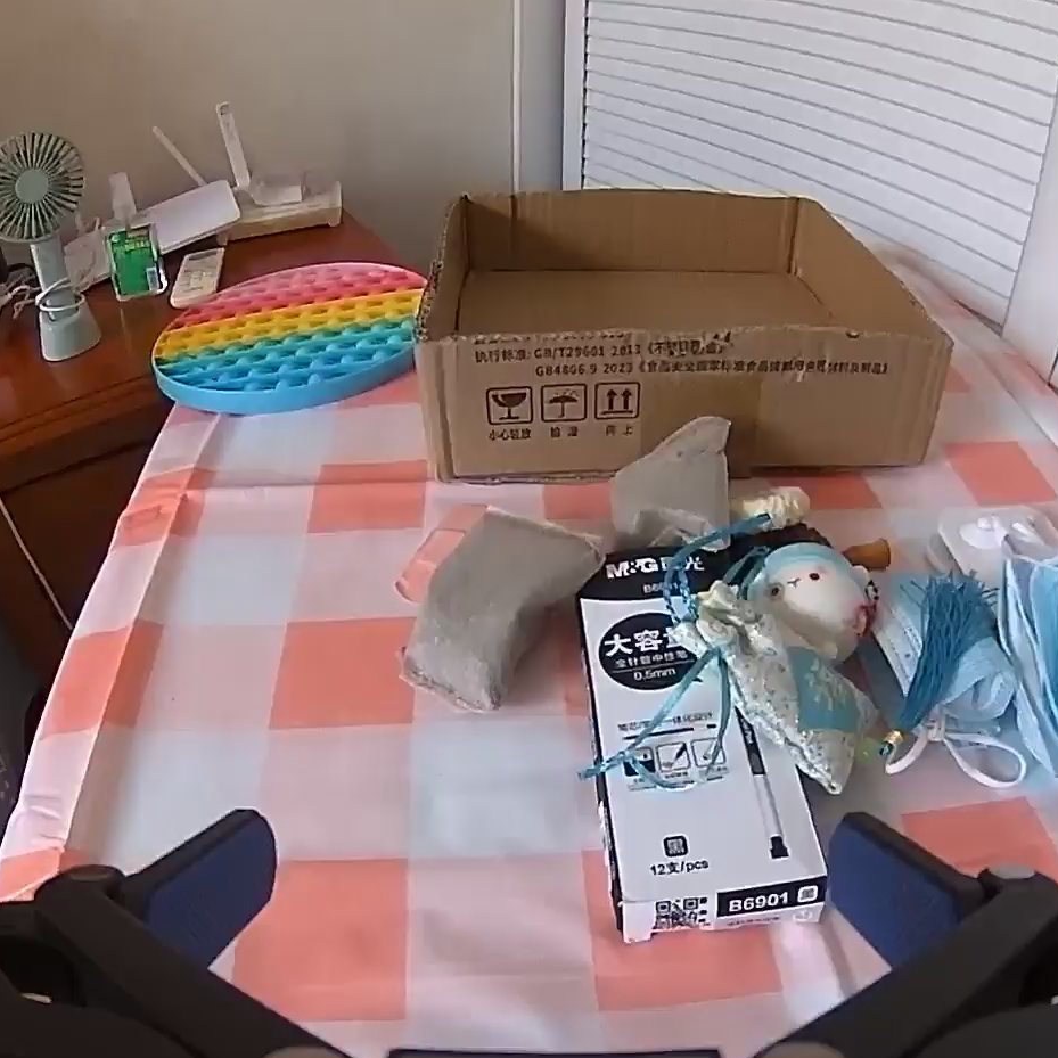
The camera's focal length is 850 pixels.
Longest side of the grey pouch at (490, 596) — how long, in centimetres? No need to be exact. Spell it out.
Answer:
Eight centimetres.
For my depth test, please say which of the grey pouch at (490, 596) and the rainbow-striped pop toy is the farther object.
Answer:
The rainbow-striped pop toy.
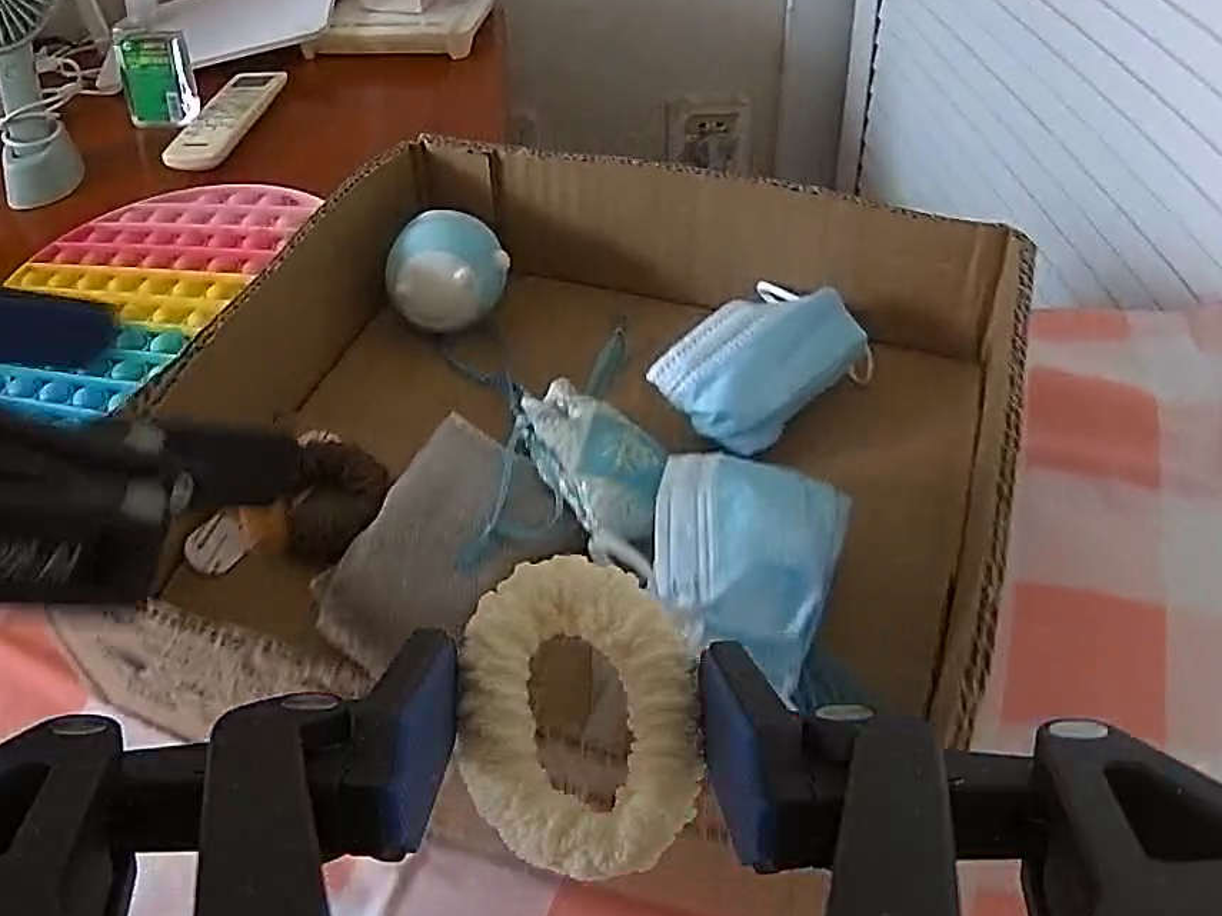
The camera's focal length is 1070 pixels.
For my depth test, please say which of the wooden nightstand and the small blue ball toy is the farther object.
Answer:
The wooden nightstand.
